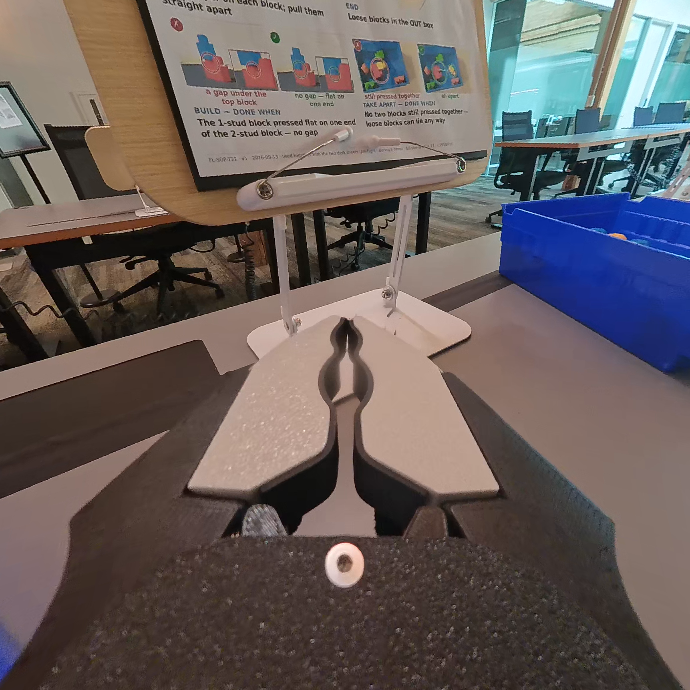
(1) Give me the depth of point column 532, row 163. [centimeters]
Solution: That's 285.3 centimeters.
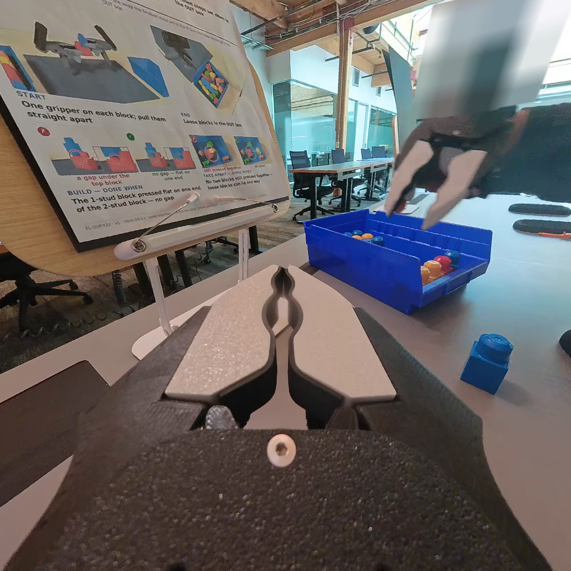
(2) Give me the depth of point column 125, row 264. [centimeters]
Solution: That's 22.8 centimeters.
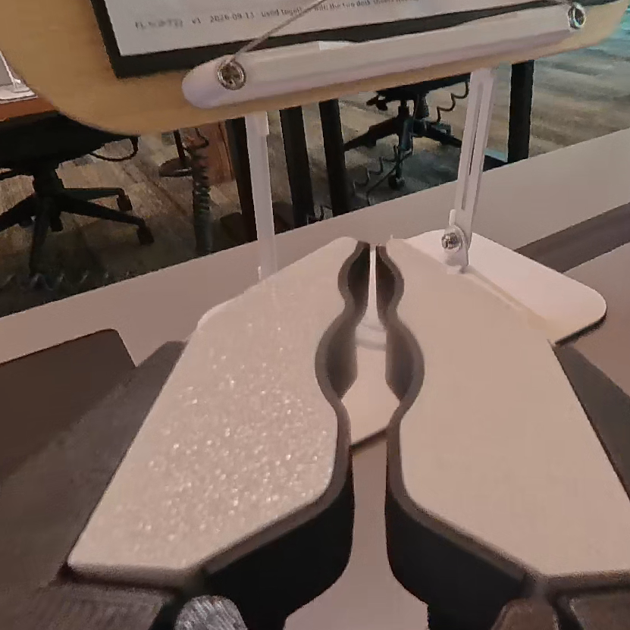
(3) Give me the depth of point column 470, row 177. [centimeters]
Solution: That's 39.0 centimeters.
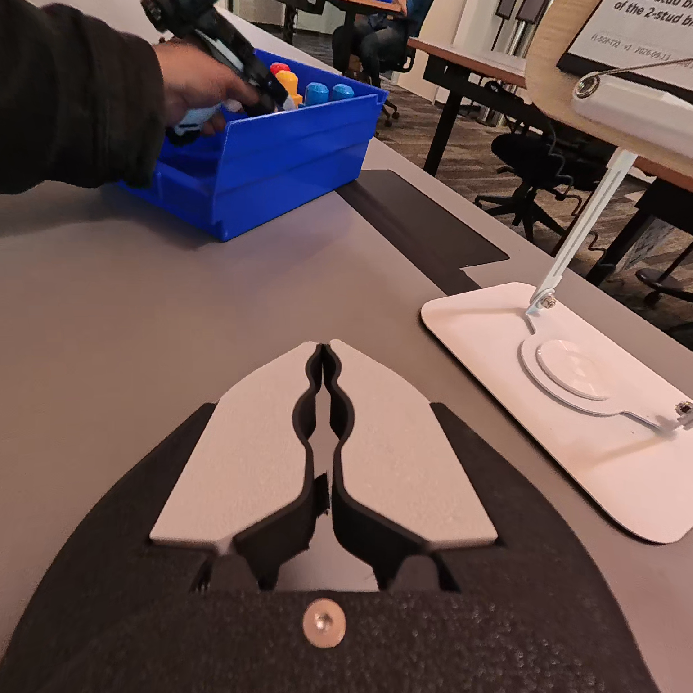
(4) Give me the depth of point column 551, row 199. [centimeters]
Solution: That's 299.0 centimeters.
